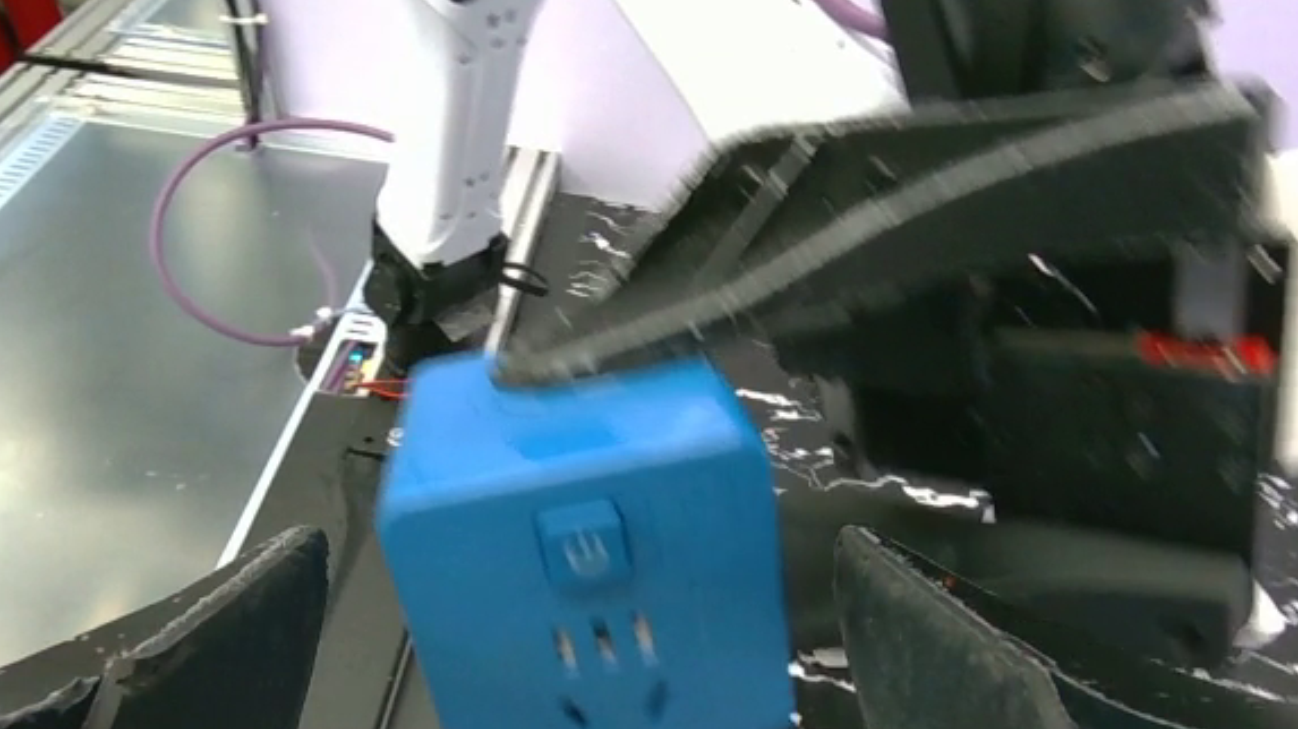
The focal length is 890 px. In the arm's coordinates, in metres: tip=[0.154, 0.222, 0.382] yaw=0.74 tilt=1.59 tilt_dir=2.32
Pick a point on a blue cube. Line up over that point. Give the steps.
Blue cube: at (583, 537)
Spot straight below the gripper: (578, 548)
Error right in the picture ≈ 0.000 m
Error up in the picture ≈ -0.011 m
Picture right, in the arm's axes = (cos(yaw), sin(yaw)) = (cos(0.74), sin(0.74)) = (0.738, 0.674)
Picture up, in the arm's axes = (-sin(yaw), cos(yaw)) = (-0.674, 0.738)
Move = error right × picture right + error up × picture up = 0.000 × (0.738, 0.674) + (-0.011) × (-0.674, 0.738) = (0.007, -0.008) m
Goal = tip + move = (0.154, 0.222) + (0.007, -0.008) = (0.161, 0.214) m
Length of the move = √(0.007² + (-0.008)²) = 0.011 m
Already lined up (within 0.02 m)? 0.011 < 0.02, so yes
